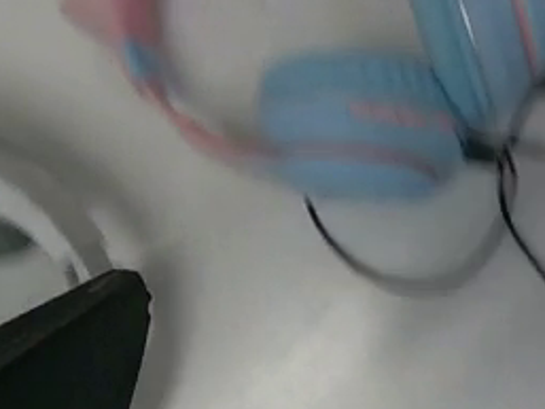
Question: I'd like the distance from the camera to the spot at pixel 185,90.
Answer: 41.9cm

Question: I'd like the distance from the camera to the spot at pixel 446,403.
Answer: 38.0cm

Question: I'd like the distance from the camera to the spot at pixel 194,198.
Answer: 41.4cm

Question: I'd like the distance from the camera to the spot at pixel 533,238.
Answer: 37.7cm

Question: I'd like the distance from the camera to the spot at pixel 92,255.
Answer: 36.6cm

